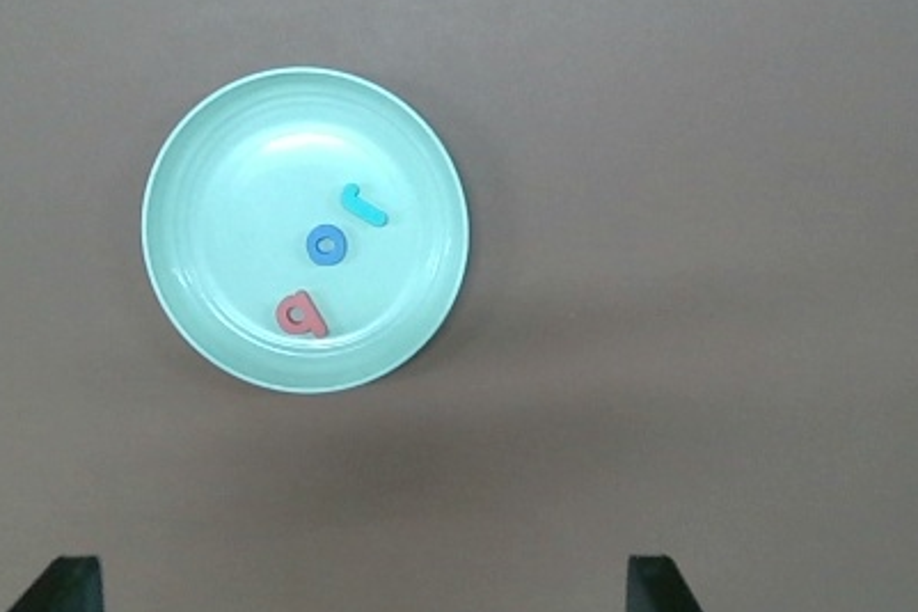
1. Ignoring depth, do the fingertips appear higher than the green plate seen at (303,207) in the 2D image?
no
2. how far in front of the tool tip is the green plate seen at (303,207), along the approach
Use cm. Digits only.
39.6
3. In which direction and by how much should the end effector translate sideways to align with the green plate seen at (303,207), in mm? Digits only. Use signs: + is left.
66
